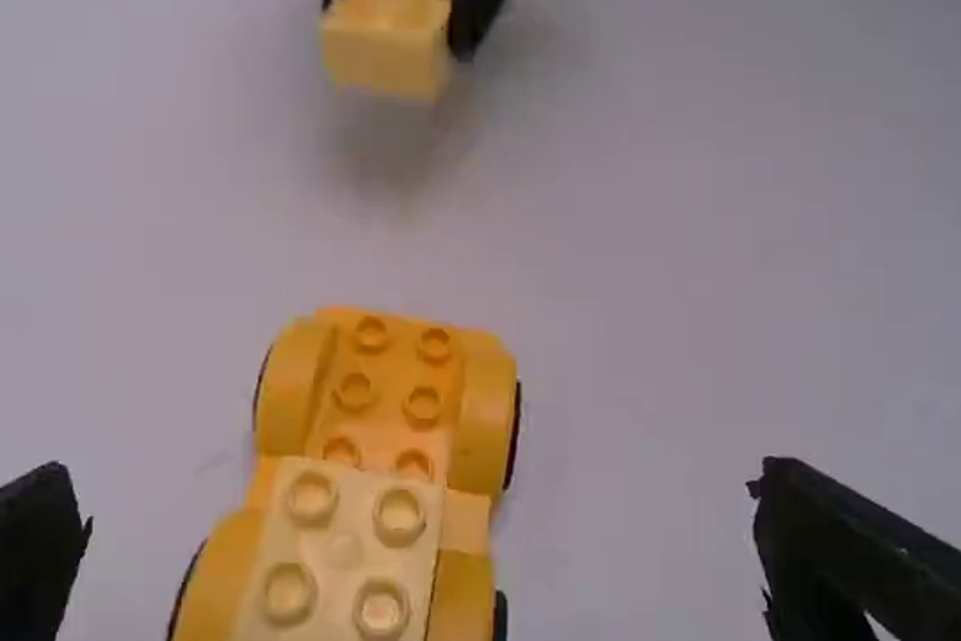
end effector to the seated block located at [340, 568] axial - 1.4 cm
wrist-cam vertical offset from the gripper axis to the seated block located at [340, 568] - down: 3.2 cm
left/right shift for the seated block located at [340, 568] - left: 1.4 cm
